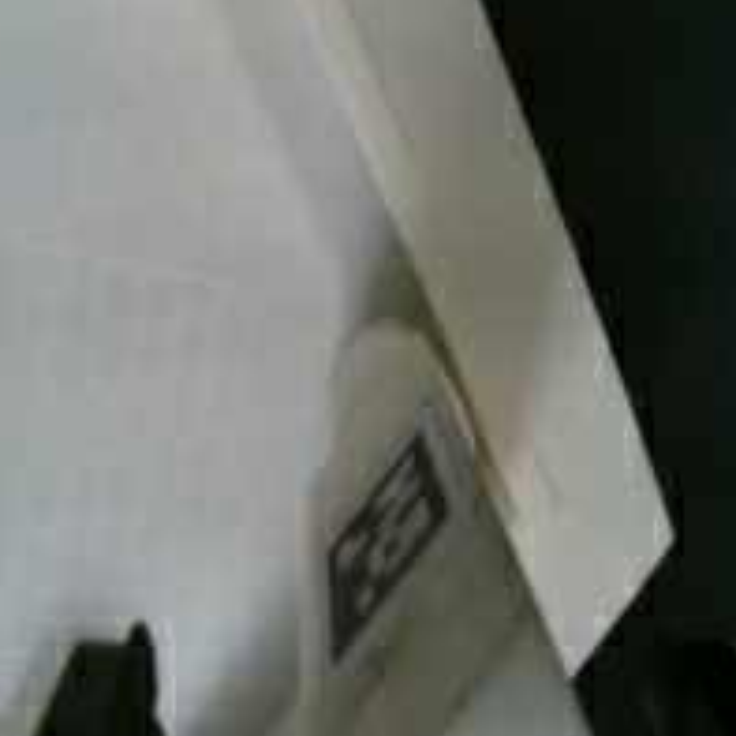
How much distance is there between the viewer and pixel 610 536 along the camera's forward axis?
135 mm

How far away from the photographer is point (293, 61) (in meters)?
0.138

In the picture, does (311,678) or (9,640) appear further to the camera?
(9,640)

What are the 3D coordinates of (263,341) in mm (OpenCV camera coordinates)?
(-26, -4, 147)

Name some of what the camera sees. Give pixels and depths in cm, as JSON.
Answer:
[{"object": "leg", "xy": [405, 521], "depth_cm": 8.8}]

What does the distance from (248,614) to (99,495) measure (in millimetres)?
41

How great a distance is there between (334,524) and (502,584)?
4.1cm

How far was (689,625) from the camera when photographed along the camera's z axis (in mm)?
172

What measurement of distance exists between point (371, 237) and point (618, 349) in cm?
6.8

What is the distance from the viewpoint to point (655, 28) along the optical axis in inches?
5.78

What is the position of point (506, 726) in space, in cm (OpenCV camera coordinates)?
(1.4, 2.1, 6.2)

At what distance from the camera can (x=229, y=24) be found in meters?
0.136

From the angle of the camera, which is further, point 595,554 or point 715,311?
point 715,311

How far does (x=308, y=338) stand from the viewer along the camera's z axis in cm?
14.7

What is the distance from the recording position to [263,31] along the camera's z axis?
13.7 centimetres

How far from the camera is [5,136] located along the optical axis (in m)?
0.133

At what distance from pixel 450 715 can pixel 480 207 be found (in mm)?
73

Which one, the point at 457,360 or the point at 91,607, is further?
the point at 91,607
